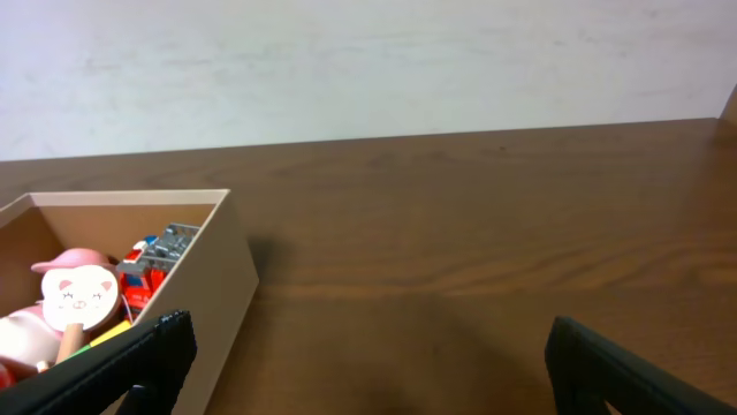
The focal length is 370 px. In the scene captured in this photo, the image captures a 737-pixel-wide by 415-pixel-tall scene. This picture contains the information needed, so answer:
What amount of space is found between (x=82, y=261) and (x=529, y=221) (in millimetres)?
420

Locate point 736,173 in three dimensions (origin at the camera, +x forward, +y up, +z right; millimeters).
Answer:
(456, 40, 457)

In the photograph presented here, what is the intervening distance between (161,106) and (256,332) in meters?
0.446

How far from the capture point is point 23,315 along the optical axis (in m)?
0.273

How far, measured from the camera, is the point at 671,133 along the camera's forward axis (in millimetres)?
560

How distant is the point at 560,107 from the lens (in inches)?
23.25

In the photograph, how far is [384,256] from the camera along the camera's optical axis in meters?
0.376

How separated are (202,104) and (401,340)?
48.5 cm

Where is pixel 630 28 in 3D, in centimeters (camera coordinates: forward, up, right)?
(52.8, 25.3, 37.9)

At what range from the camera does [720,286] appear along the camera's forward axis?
312mm

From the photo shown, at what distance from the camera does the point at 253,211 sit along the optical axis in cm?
46.1

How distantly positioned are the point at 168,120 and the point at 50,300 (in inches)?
15.18

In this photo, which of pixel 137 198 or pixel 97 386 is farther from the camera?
pixel 137 198

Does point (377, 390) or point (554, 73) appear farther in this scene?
point (554, 73)

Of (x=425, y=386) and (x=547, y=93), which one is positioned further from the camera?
(x=547, y=93)

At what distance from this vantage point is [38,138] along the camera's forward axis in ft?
2.022

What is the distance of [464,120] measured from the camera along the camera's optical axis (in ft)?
1.974

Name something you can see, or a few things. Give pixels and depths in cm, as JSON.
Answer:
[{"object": "pink-and-white pig-faced toy", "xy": [75, 293], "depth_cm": 28.6}]
